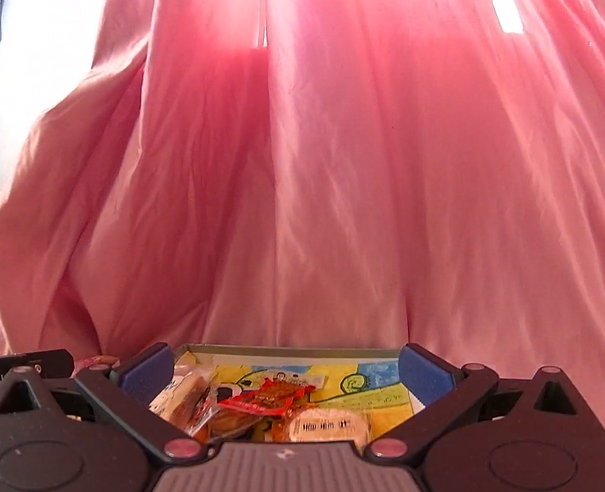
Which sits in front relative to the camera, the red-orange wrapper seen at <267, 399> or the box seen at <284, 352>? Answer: The red-orange wrapper is closer to the camera.
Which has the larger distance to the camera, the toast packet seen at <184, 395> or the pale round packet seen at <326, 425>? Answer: The toast packet is further away.
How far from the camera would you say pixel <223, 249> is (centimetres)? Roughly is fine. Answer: The depth is 54 centimetres.
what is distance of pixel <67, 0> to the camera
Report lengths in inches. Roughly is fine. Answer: Looks like 26 inches.
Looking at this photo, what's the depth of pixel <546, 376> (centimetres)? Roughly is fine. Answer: Maybe 7 centimetres.
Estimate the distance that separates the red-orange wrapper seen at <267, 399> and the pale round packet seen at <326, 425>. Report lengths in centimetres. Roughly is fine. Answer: About 8 centimetres.
